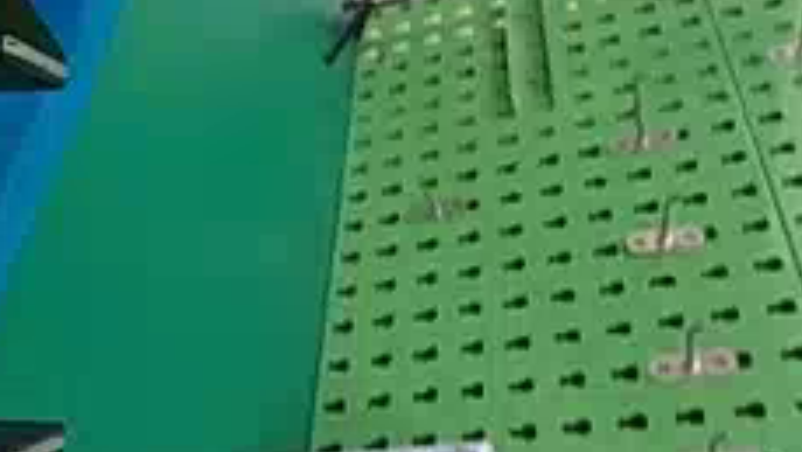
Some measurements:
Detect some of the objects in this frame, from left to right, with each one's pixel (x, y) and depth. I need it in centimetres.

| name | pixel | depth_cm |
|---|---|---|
| metal pegboard hook | [642, 138] | 88.2 |
| metal pegboard hook | [667, 236] | 78.9 |

